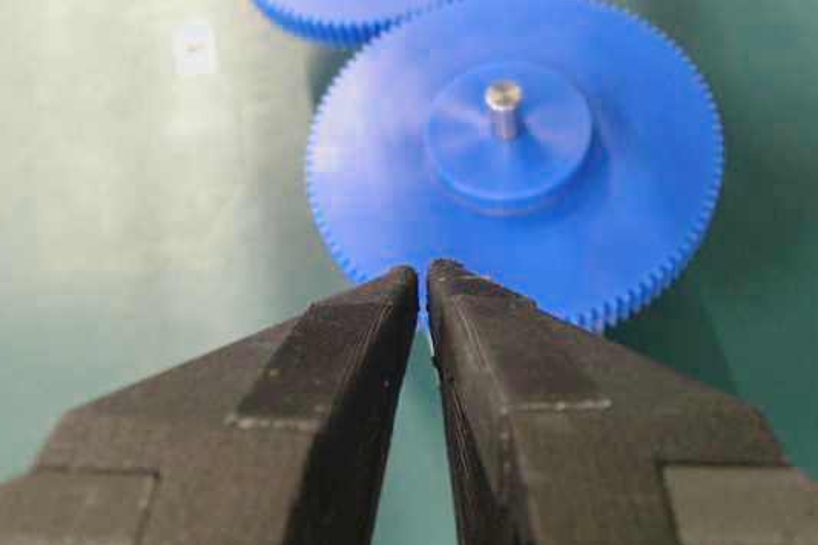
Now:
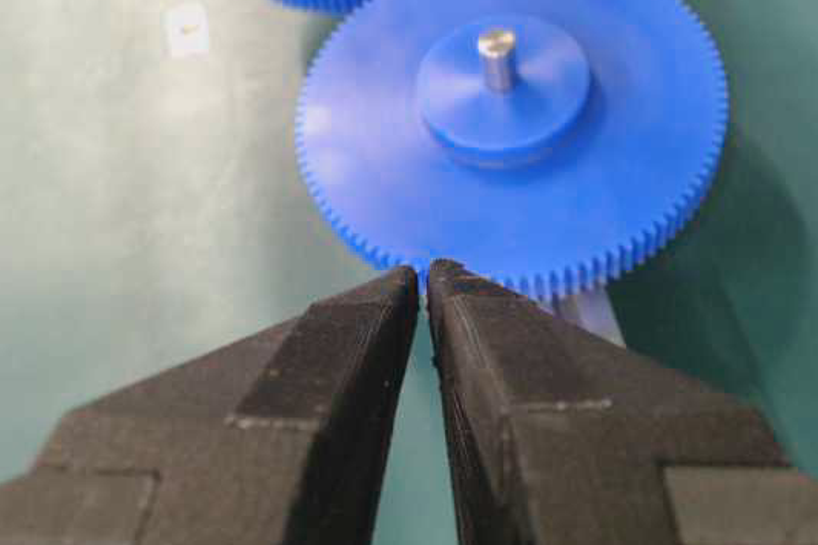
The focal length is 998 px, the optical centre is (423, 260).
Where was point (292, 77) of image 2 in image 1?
[300, 102]
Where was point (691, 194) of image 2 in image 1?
[686, 247]
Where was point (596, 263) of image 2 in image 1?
[595, 313]
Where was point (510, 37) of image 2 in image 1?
[517, 91]
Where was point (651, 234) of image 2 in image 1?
[647, 285]
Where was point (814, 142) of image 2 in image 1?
[804, 188]
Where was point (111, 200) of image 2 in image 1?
[118, 219]
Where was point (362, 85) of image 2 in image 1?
[371, 124]
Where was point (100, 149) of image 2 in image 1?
[107, 167]
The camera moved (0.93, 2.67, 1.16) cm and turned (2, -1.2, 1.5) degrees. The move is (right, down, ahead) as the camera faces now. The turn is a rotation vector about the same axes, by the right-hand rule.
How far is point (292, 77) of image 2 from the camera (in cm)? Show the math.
In image 1: (300, 102)
Lens distortion: small
Without the rotation = (300, 102) rotated by (-2, 1.2, -1.5) degrees = (318, 141)
Parallax in y = 141 - 77 = 64 px
Pixels from centre = 141 - 260 = -119 px
Depth = (focal length × move down - pixels from centre × move ahead) / parallax = (998 × 2.67 - (-119) × 1.16) / 64 = (2664.66 - (-138.04)) / 64 = 2802.7 / 64 = 43.8 cm
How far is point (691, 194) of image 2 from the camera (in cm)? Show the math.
In image 1: (686, 247)
Lens distortion: small
Without the rotation = (686, 247) rotated by (-2, 1.2, -1.5) degrees = (709, 275)
Parallax in y = 275 - 194 = 81 px
Pixels from centre = 275 - 260 = 15 px
Depth = (focal length × move down - pixels from centre × move ahead) / parallax = (998 × 2.67 - 15 × 1.16) / 81 = (2664.66 - 17.4) / 81 = 2647.26 / 81 = 32.7 cm
